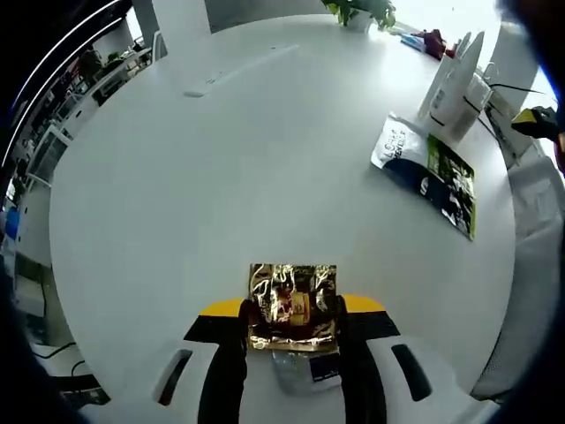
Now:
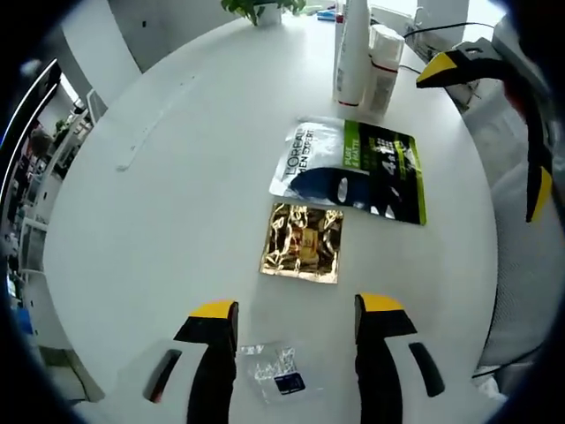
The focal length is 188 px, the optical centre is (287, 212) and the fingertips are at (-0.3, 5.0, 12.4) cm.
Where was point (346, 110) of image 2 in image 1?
[432, 126]
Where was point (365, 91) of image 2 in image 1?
[453, 117]
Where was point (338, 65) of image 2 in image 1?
[440, 88]
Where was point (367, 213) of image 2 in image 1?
[437, 211]
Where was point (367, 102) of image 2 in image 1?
[449, 126]
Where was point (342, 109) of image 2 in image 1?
[429, 123]
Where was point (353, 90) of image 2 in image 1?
[446, 112]
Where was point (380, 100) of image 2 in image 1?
[460, 129]
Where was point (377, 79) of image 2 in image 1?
[464, 111]
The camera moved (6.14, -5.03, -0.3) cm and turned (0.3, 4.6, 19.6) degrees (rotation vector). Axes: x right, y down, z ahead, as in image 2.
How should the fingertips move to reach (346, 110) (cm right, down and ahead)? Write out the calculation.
Match in image 1: (432, 126)
Lens distortion: too large to triangulate
Estimated depth ~ 18.6 cm
Right of the camera ~ 6.8 cm
Down from the camera ~ -11.6 cm
From the fingertips = (right, down, depth) - fingertips = (6.8, -11.6, 18.6) - (-0.3, 5.0, 12.4) = (7.1, -16.6, 6.2) cm
If I closed now, would that point be between the fingertips? no
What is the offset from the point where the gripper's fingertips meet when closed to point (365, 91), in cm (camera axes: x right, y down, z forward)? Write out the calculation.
Match in image 1: (453, 117)
Lens distortion: too large to triangulate
Estimated depth ~ 16.0 cm
Right of the camera ~ 8.5 cm
Down from the camera ~ -13.1 cm
From the fingertips = (right, down, depth) - fingertips = (8.5, -13.1, 16.0) - (-0.3, 5.0, 12.4) = (8.8, -18.1, 3.6) cm
If I closed now, would that point be between the fingertips? no
